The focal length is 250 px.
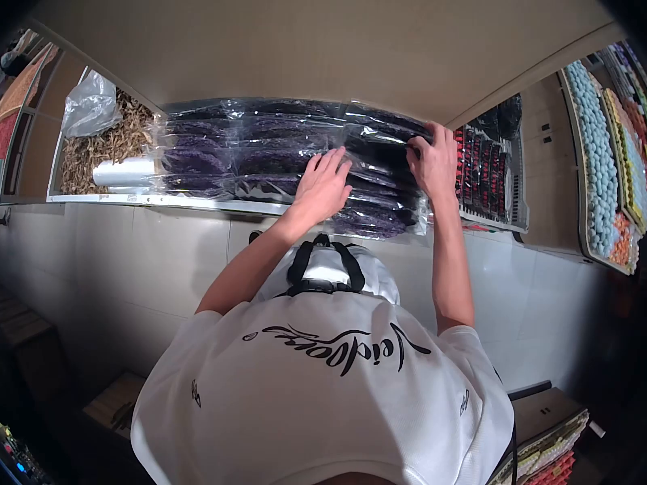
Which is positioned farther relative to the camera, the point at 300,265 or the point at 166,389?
the point at 300,265

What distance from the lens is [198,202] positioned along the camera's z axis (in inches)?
23.38

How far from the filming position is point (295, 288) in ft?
1.43

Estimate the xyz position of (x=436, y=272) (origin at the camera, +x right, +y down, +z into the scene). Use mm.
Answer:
(211, 53, 427)

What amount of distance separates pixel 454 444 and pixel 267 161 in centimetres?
56.7

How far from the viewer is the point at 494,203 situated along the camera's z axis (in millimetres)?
537

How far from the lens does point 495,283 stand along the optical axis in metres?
1.79

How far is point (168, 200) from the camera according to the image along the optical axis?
1.915 feet

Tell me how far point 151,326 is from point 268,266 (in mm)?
2180

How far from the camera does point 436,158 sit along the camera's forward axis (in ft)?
1.21

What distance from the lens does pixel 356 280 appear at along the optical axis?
0.47 m

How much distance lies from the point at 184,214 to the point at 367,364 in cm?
172.7

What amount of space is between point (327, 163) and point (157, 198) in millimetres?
501

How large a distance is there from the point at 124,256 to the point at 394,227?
2.28 metres

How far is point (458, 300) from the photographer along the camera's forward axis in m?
0.39

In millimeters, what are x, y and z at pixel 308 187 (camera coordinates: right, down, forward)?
(-25, -98, 431)

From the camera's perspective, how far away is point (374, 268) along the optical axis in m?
0.53

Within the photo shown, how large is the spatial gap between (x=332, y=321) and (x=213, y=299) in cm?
20.2

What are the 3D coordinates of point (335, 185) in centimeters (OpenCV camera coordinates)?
(2.2, -10.1, 43.2)
